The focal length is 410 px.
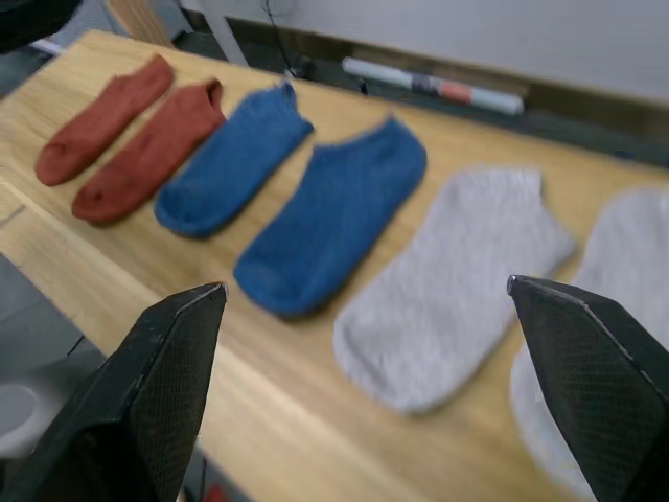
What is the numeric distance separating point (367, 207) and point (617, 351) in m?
0.25

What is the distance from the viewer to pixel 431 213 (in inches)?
11.52

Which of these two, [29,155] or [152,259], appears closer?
[152,259]

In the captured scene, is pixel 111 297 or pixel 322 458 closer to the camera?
pixel 322 458

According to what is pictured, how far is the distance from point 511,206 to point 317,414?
0.19 metres

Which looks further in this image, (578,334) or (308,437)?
(308,437)

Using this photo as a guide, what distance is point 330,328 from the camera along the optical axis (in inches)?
10.47

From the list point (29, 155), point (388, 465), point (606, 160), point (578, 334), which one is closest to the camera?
point (578, 334)

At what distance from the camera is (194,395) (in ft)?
0.26

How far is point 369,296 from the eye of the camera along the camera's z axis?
0.876ft

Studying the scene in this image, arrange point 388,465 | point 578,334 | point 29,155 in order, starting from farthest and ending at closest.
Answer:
point 29,155
point 388,465
point 578,334

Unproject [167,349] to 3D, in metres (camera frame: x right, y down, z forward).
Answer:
(-0.028, 0.017, 0.069)

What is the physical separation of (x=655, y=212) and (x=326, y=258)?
21.3 cm

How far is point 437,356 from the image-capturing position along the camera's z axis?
9.31 inches

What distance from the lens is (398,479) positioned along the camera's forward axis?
8.42 inches

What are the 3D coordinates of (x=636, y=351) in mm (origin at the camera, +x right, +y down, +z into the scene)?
(48, 16, 64)

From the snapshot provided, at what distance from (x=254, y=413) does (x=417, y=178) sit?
20.5 centimetres

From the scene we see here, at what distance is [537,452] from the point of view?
0.666ft

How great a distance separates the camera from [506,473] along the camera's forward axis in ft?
0.67

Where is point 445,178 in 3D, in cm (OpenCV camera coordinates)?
(8.6, -5.6, 31.5)

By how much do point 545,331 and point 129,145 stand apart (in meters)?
0.45

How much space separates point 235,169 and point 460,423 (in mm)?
278

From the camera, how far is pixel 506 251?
26.5cm
